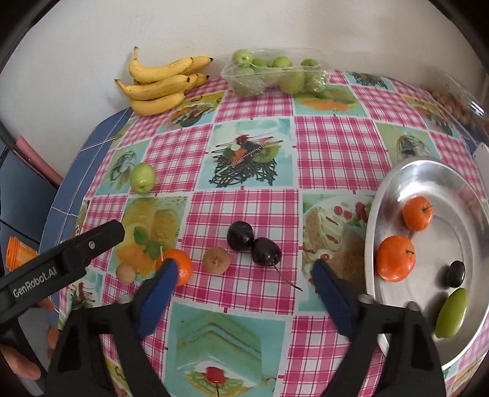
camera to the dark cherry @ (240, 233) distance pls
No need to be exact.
~0.16 m

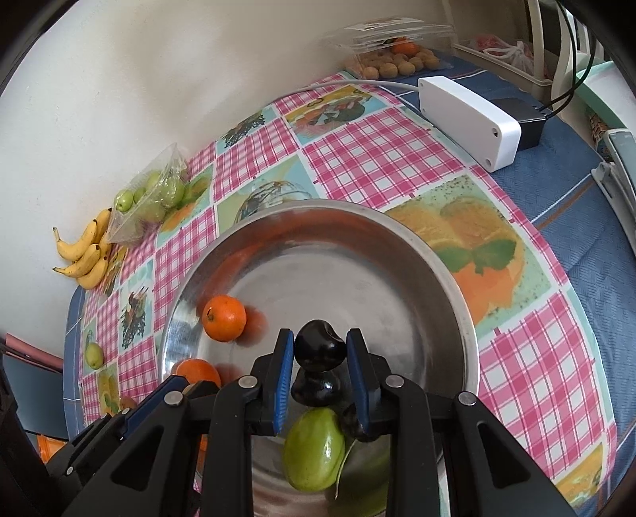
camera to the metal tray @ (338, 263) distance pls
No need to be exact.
~0.18 m

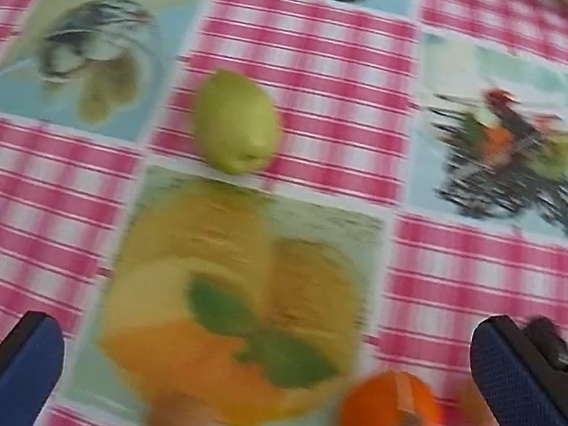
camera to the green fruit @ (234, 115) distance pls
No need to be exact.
~0.21 m

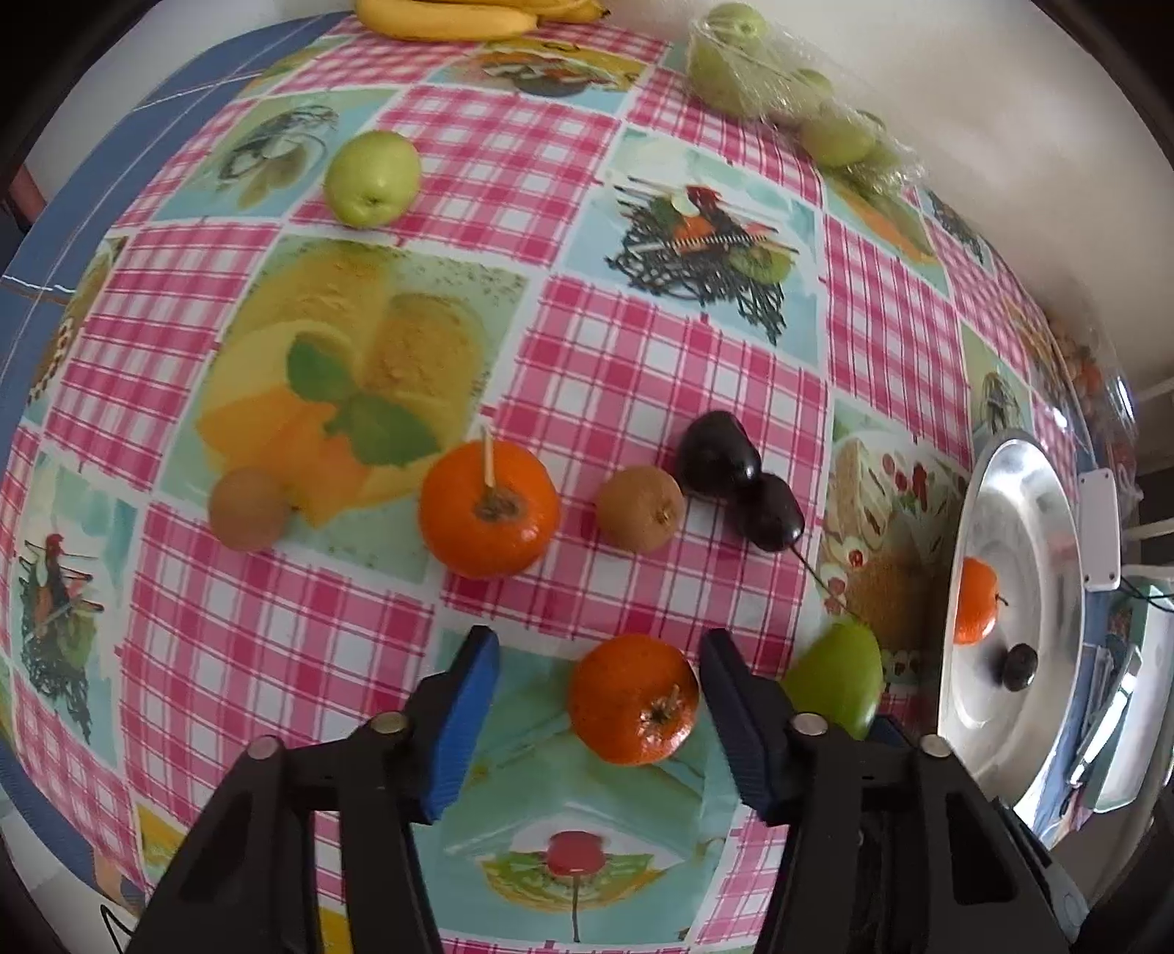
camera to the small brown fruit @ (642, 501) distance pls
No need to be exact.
~0.12 m

